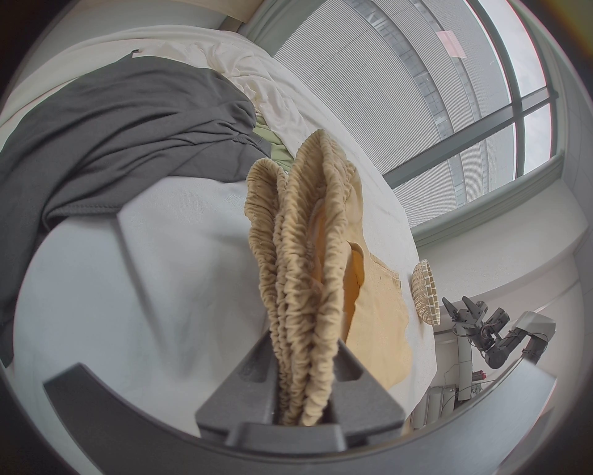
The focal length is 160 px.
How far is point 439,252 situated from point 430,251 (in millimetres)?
118

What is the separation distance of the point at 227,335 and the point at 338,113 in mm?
1333

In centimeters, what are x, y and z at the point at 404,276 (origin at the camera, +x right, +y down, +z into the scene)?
(38.1, 13.8, 49.1)

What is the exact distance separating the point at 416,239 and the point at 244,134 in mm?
2051

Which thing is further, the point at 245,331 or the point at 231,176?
the point at 231,176

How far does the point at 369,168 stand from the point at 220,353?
927 mm

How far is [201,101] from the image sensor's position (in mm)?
107

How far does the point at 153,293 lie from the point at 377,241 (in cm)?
45.1

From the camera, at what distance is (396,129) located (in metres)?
0.975

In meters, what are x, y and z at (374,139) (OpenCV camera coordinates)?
(0.629, -0.788, 1.076)

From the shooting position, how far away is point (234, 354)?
0.097 m

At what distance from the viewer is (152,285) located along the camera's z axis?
6.7 cm

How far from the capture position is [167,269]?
7.6cm

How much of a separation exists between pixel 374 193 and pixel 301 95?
485mm

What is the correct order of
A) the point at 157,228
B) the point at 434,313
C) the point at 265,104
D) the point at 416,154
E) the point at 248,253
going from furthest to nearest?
the point at 416,154, the point at 434,313, the point at 265,104, the point at 248,253, the point at 157,228

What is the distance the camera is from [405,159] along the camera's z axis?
1164mm

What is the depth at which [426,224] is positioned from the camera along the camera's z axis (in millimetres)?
1476

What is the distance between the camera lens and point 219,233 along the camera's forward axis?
11.0 cm

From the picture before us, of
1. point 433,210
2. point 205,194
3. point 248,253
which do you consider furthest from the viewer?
point 433,210

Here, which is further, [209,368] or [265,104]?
[265,104]

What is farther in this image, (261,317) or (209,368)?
(261,317)

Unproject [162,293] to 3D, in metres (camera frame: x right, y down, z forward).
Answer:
(-0.075, 0.031, 0.071)

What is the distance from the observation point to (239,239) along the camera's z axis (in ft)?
0.405
